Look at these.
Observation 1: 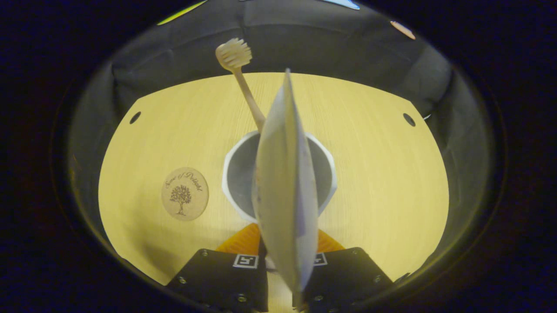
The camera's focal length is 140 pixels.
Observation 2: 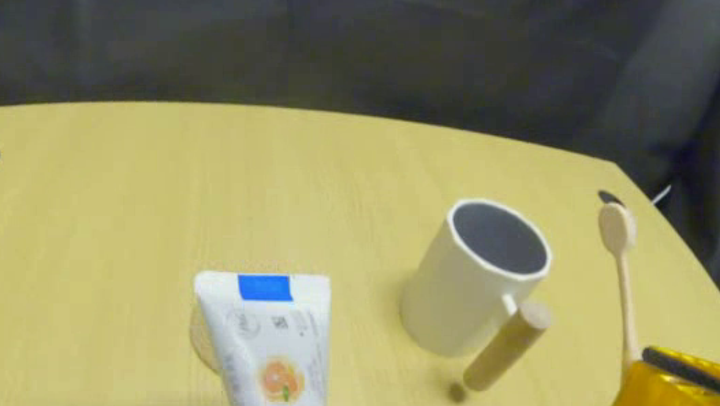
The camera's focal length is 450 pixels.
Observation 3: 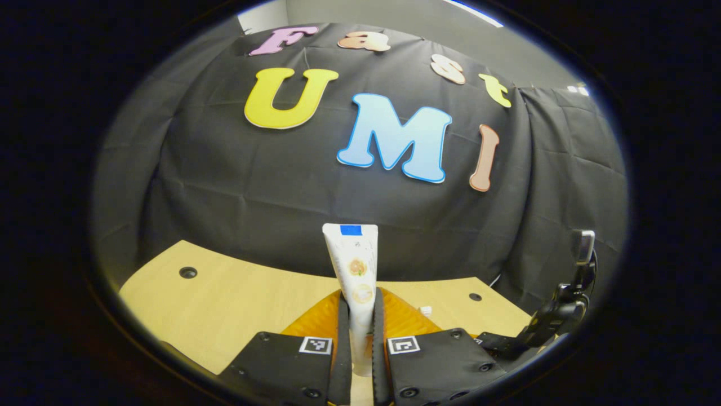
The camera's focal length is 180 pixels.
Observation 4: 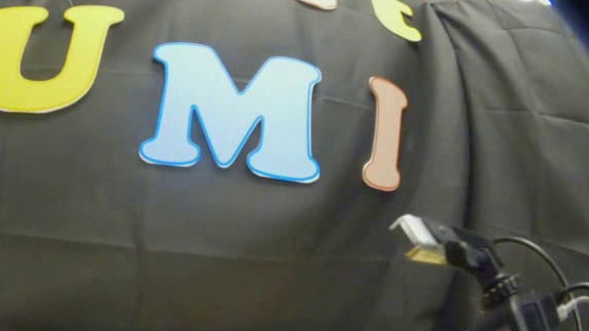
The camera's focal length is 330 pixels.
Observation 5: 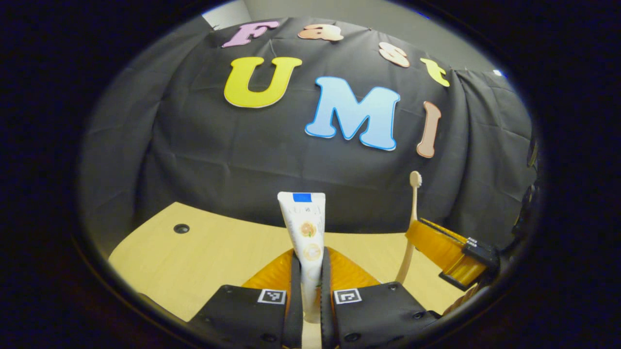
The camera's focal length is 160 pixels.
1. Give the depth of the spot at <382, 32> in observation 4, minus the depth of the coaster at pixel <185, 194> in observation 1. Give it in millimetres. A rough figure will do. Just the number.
855
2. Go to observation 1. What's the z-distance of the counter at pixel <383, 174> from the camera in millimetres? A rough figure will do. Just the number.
186
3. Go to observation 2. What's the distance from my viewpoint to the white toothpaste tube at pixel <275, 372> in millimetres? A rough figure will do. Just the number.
93
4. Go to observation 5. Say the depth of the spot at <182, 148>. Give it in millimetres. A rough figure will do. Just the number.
575
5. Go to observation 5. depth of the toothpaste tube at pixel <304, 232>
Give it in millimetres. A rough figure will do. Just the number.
100
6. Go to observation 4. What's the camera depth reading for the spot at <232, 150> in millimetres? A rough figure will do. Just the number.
721
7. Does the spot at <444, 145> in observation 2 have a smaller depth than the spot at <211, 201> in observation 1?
no
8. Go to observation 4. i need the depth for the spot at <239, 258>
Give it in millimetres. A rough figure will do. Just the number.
688
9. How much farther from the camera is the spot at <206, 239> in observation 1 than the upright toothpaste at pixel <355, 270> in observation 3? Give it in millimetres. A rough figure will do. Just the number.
39
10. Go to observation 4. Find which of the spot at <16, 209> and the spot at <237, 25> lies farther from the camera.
spot at <237, 25>
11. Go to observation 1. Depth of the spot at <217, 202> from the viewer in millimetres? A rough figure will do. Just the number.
163
